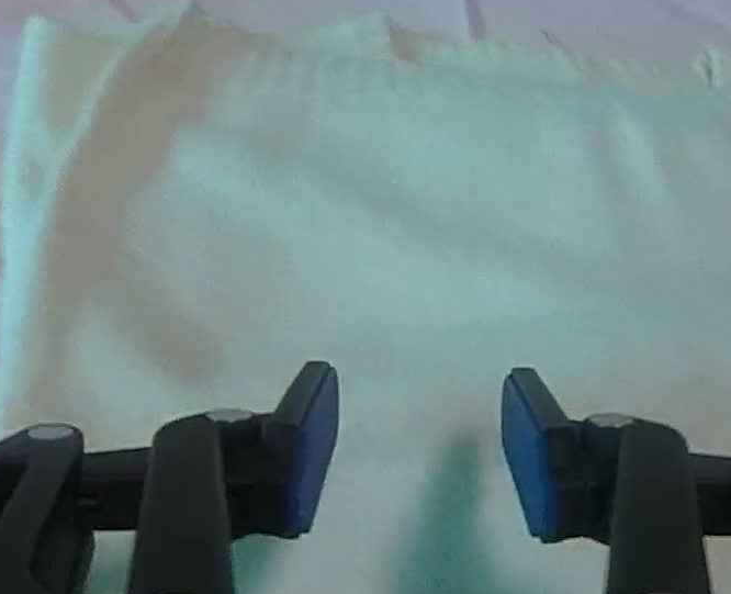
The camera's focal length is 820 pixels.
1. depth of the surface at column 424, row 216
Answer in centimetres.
24.4 cm
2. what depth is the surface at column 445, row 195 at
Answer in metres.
0.251 m
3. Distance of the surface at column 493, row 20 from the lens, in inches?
12.9 in
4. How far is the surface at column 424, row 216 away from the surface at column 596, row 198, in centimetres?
6.1 cm
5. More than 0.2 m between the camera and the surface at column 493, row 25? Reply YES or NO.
YES
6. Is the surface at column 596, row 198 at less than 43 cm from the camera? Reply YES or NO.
YES
